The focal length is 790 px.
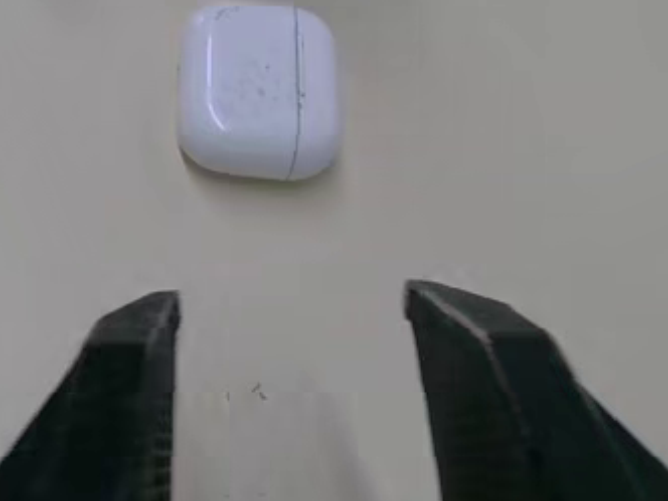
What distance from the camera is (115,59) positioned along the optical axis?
21.0 cm

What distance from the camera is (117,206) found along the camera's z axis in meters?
0.196

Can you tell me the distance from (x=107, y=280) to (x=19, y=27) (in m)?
0.077

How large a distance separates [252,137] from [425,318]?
0.109 metres

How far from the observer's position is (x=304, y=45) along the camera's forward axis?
8.15 inches

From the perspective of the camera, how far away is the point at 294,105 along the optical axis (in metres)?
0.199

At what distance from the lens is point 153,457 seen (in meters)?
0.072

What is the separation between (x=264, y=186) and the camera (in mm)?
210

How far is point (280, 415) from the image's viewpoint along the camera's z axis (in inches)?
7.23

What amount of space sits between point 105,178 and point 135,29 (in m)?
0.048

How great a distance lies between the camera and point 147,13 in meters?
0.219

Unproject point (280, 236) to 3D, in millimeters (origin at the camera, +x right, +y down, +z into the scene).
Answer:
(-14, -4, 206)

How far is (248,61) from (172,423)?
0.436ft

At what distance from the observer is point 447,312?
0.290 ft

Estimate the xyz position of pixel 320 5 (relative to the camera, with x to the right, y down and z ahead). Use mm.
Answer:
(-4, -75, 239)

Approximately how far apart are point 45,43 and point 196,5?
0.150 ft

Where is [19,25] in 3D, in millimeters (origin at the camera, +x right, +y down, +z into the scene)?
(-86, -62, 205)
